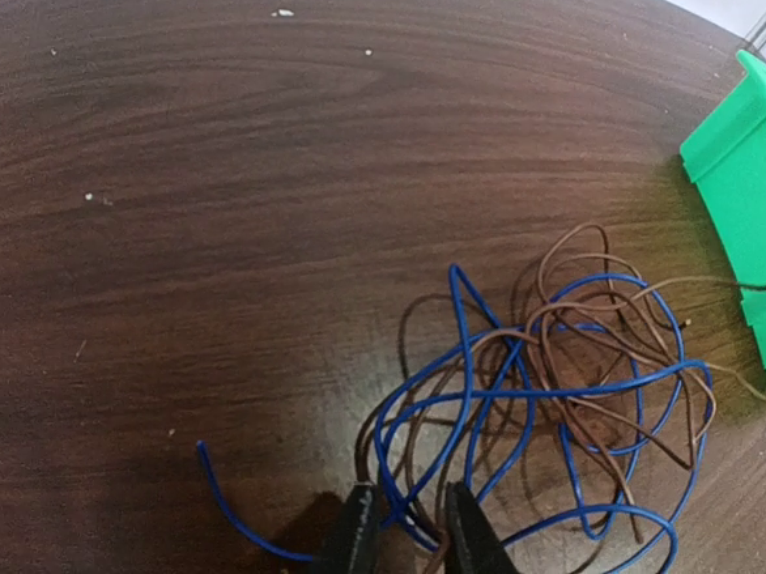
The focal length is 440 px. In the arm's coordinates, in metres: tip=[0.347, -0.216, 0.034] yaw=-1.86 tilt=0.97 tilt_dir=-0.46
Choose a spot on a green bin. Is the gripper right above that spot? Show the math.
Green bin: pixel (749, 158)
Spot straight below the gripper: (392, 500)
Gap right in the picture ~ 0.179 m
Gap up in the picture ~ 0.143 m
Picture right, in the arm's axes = (cos(yaw), sin(yaw)) = (cos(-1.86), sin(-1.86)) = (-0.285, -0.958)
Picture up, in the arm's axes = (-sin(yaw), cos(yaw)) = (0.958, -0.285)
Move = gap right * picture right + gap up * picture up = 0.179 * (-0.285, -0.958) + 0.143 * (0.958, -0.285) = (0.086, -0.212) m
Goal = tip + move = (0.347, -0.216) + (0.086, -0.212) = (0.433, -0.428) m
Length of the move = sqrt(0.086**2 + (-0.212)**2) = 0.229 m
Lined up (within 0.02 m)? 0.229 >= 0.02, so no
